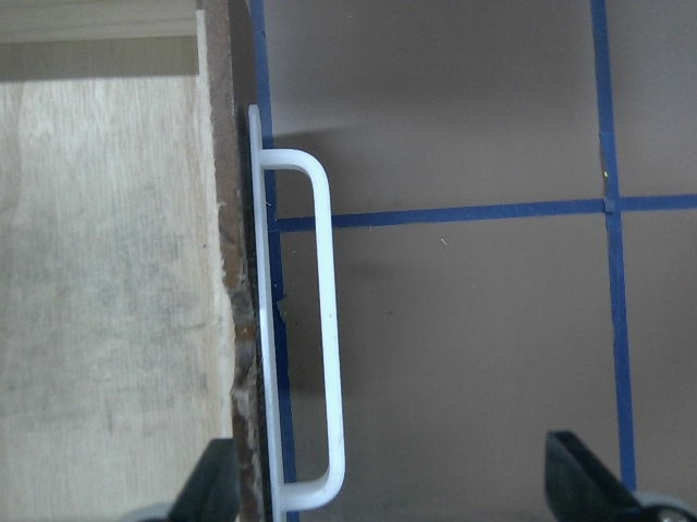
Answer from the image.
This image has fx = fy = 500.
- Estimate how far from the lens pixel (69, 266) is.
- Pixel (69, 266) appears at a camera distance of 26.1 centimetres.
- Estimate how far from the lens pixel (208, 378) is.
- Pixel (208, 378) appears at a camera distance of 25.9 centimetres.
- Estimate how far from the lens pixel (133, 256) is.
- Pixel (133, 256) appears at a camera distance of 26.1 centimetres.
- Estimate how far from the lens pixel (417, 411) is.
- Pixel (417, 411) appears at a camera distance of 36.0 centimetres.
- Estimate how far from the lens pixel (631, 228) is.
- Pixel (631, 228) appears at a camera distance of 34.7 centimetres.
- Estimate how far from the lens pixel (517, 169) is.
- Pixel (517, 169) appears at a camera distance of 35.3 centimetres.
